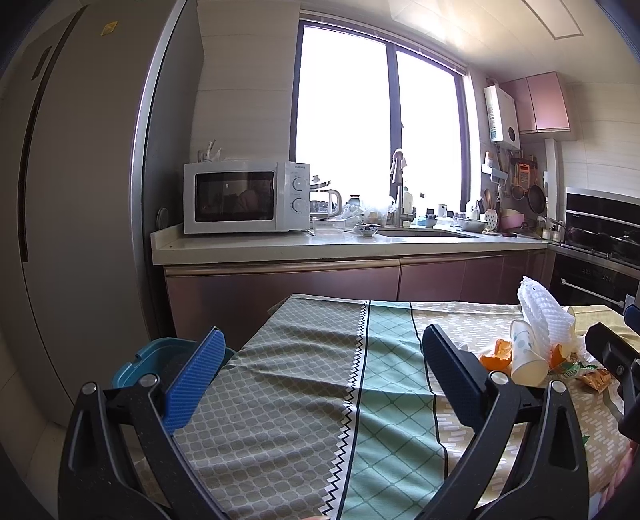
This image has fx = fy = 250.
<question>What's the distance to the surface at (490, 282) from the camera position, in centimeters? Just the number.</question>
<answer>98.7</answer>
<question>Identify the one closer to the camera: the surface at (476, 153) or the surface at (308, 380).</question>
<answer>surface at (308, 380)</answer>
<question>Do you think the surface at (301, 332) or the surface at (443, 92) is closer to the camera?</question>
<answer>surface at (301, 332)</answer>
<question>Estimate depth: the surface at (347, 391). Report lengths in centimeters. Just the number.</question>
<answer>24.3</answer>
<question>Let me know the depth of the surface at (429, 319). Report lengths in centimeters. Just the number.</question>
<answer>41.8</answer>
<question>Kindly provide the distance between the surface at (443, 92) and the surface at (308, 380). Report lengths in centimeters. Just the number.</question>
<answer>217.7</answer>
